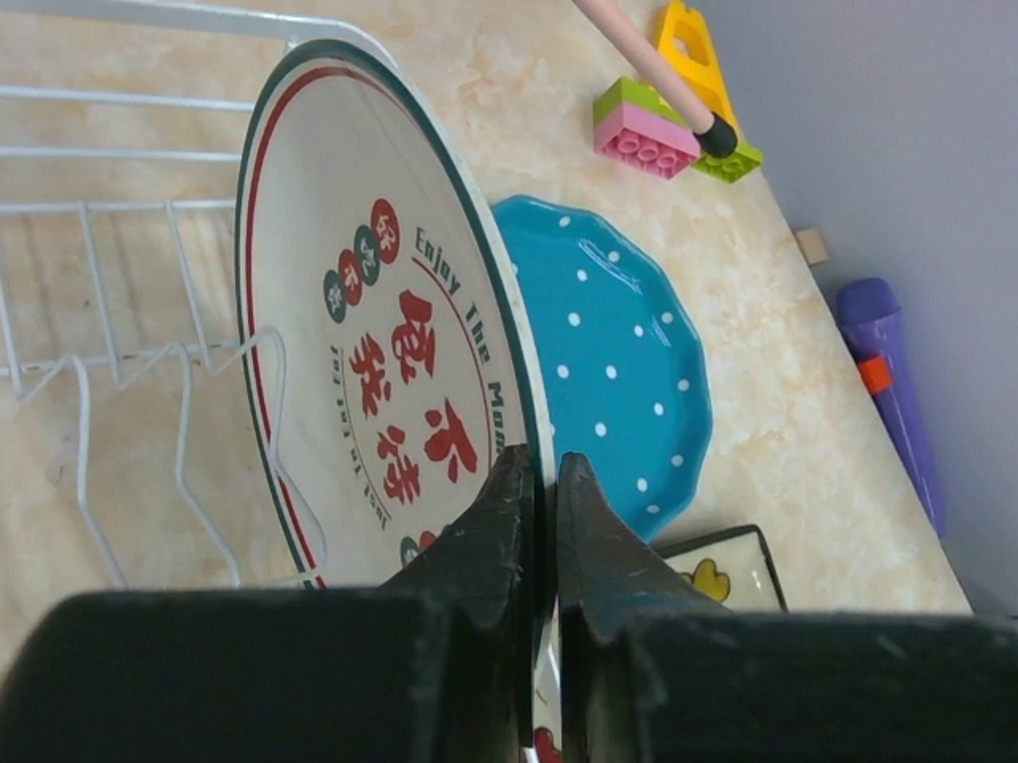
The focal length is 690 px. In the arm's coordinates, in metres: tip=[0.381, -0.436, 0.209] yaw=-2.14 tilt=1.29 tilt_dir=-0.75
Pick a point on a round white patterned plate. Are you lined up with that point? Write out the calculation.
Round white patterned plate: pixel (369, 317)
Going straight down, the gripper lands at: (318, 557)
Error right in the picture ≈ -0.027 m (as if seen from straight overhead; perspective puts the point's pixel right of the landing spot)
Error up in the picture ≈ 0.053 m
Picture right, in the arm's axes = (cos(yaw), sin(yaw)) = (cos(-2.14), sin(-2.14)) = (-0.539, -0.842)
Picture up, in the arm's axes = (-sin(yaw), cos(yaw)) = (0.842, -0.539)
Move = error right × picture right + error up × picture up = -0.027 × (-0.539, -0.842) + 0.053 × (0.842, -0.539) = (0.059, -0.006) m
Goal = tip + move = (0.381, -0.436) + (0.059, -0.006) = (0.440, -0.442) m
Length of the move = √(0.059² + (-0.006)²) = 0.059 m
Lined up (within 0.02 m)? 0.059 ≥ 0.02, so no
